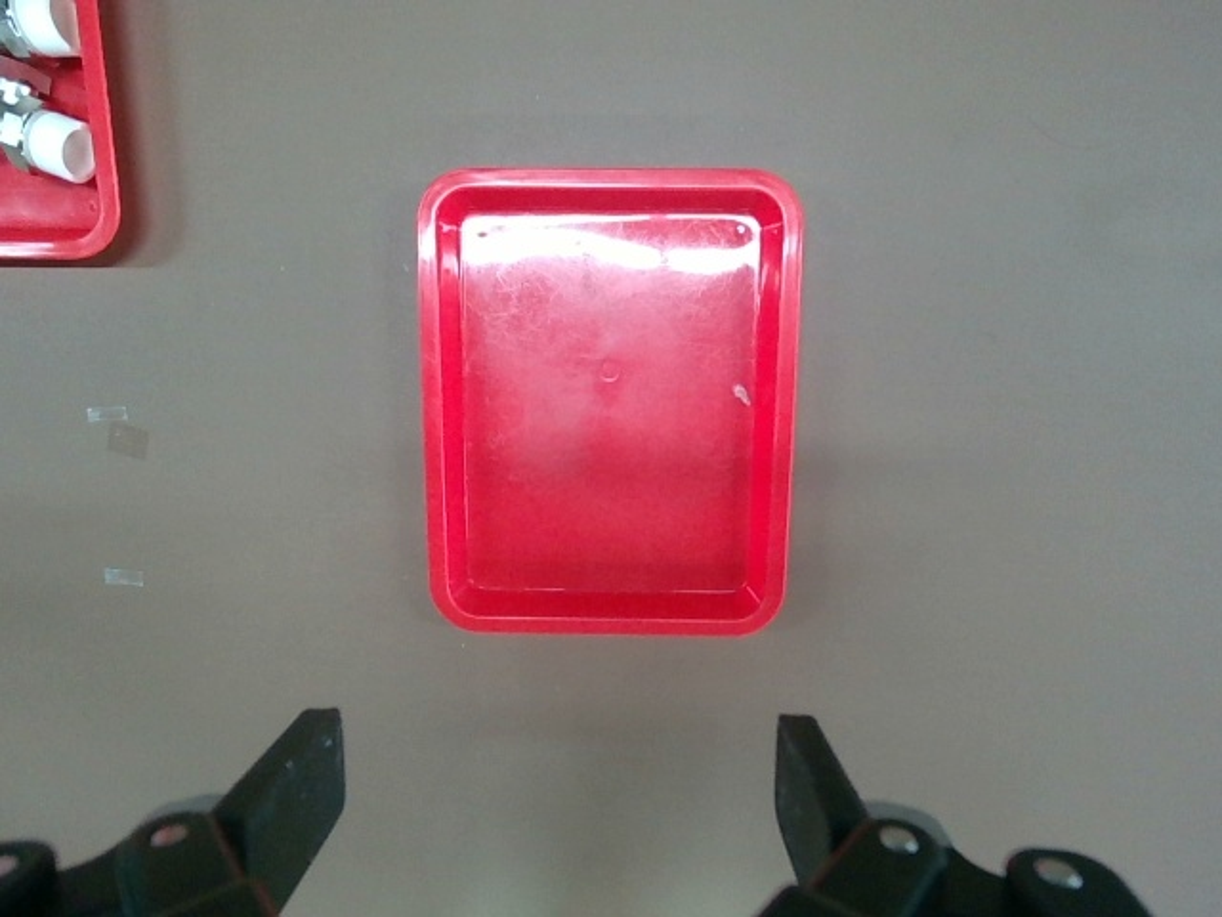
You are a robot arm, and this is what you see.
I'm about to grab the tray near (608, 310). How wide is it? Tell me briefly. Maybe 260 millimetres.
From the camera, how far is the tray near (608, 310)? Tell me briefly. Approximately 539 millimetres.
